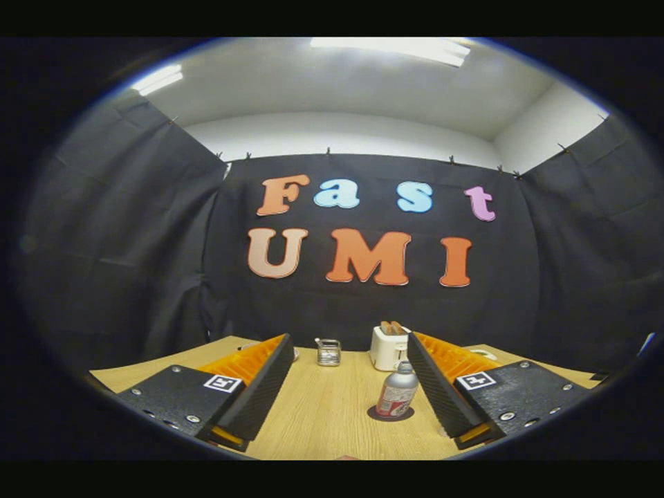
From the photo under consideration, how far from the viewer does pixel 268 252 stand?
1.044 meters

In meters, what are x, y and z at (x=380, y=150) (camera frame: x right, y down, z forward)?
(0.351, -0.843, 1.508)

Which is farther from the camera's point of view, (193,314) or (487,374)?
(193,314)

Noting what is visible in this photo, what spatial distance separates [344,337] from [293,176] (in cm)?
93.4

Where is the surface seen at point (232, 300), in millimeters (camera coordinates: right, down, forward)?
(-504, 290, 1032)

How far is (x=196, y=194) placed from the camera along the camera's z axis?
1.030m

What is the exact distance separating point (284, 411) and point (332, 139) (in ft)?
5.972

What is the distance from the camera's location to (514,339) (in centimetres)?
78.2

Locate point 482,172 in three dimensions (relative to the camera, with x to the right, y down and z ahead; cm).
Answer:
(86.5, -52.6, 103.8)

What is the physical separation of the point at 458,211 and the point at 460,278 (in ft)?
1.238

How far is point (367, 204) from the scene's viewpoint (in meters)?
1.042

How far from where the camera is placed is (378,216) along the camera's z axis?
1.021 m

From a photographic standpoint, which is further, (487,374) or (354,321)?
(354,321)

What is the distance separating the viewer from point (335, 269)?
98.2 centimetres

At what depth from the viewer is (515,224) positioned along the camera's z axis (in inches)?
36.31

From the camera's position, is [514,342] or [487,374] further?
[514,342]

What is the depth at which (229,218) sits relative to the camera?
3.622 ft

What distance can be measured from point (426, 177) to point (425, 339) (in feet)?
3.746

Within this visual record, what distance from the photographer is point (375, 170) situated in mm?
1089

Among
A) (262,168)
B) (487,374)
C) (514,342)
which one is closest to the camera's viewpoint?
(487,374)

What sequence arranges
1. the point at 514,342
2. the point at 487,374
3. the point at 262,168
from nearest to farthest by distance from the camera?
the point at 487,374, the point at 514,342, the point at 262,168

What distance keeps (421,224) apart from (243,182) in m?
0.965

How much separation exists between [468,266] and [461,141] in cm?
142.0
